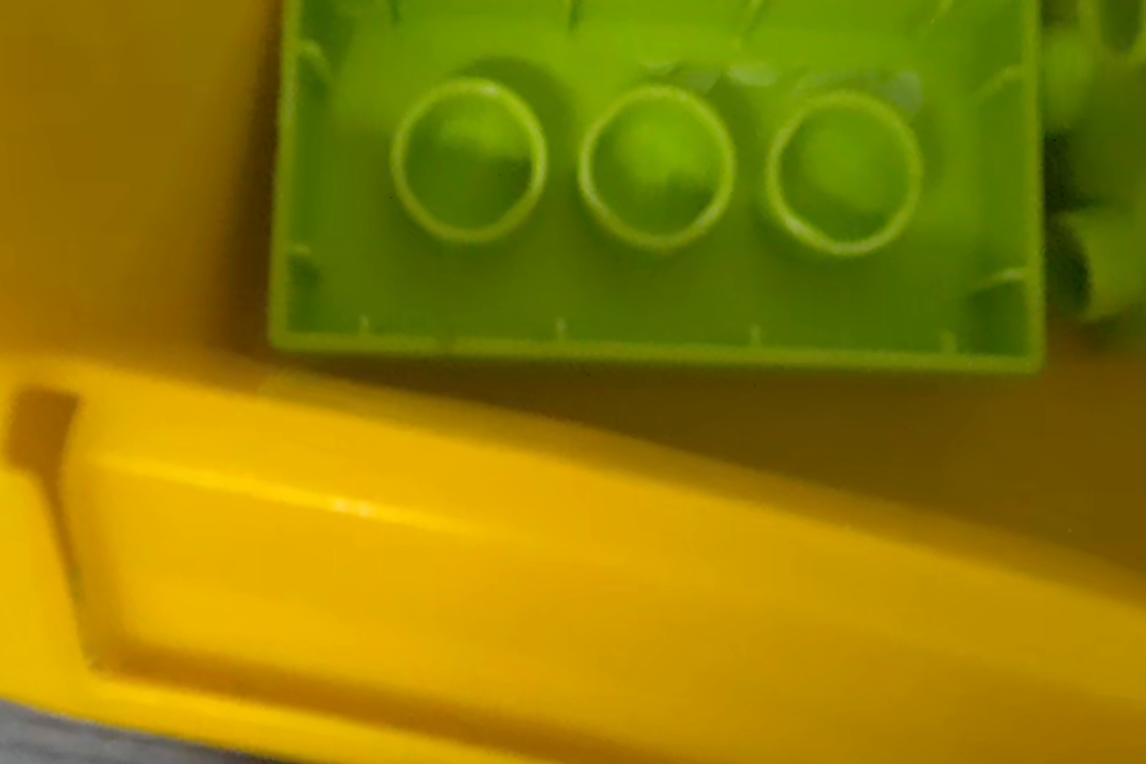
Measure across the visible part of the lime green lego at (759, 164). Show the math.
Actual span ≈ 6.5 cm
Opposite edges: (278, 151), (1040, 173)
Span in pixels = √((1040 - 278)² + (173 - 151)²) = 762 px
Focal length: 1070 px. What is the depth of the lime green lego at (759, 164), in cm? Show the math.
Distance from the camera = focal length × actual span / span in pixels = 1070 × 6.5 / 762 = 9.1 cm
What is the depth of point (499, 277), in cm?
9.4
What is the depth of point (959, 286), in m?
0.09
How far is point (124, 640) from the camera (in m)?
0.07
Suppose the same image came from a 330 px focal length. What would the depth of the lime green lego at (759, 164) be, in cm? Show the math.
Distance from the camera = focal length × actual span / span in pixels = 330 × 6.5 / 762 = 2.8 cm
